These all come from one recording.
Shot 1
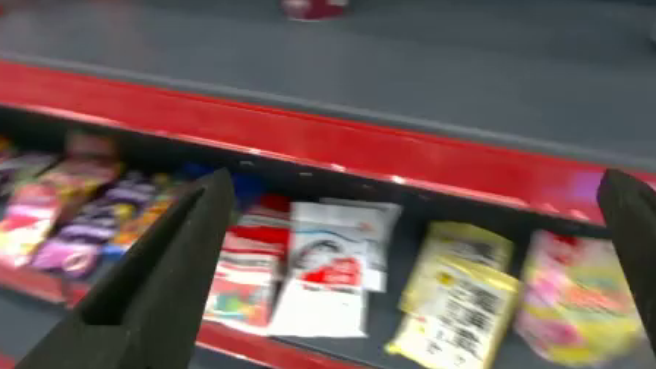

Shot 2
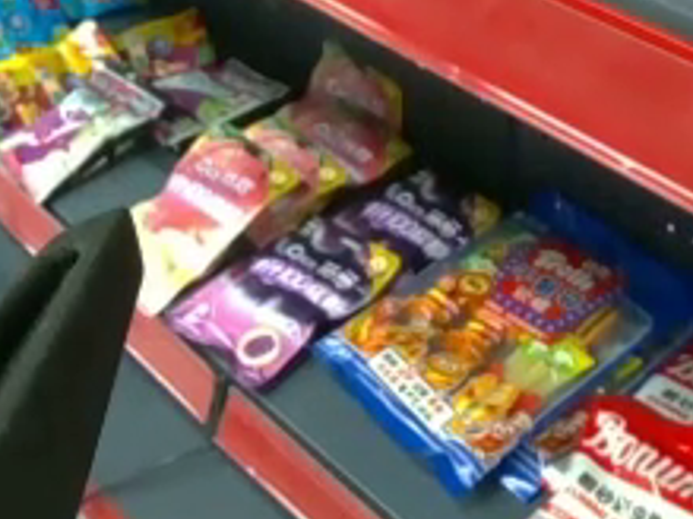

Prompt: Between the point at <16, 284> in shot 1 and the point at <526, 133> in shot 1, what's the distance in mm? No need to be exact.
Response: 893

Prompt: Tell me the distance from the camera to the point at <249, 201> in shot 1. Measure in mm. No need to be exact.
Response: 904

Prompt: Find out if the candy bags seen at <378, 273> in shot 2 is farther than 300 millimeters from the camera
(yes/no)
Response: Yes

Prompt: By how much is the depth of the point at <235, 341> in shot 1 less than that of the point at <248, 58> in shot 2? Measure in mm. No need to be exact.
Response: 399

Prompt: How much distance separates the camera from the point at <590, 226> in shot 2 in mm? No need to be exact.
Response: 788

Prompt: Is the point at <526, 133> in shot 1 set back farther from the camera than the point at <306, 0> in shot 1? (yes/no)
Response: No

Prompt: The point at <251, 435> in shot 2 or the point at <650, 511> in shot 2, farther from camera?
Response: point at <251, 435> in shot 2

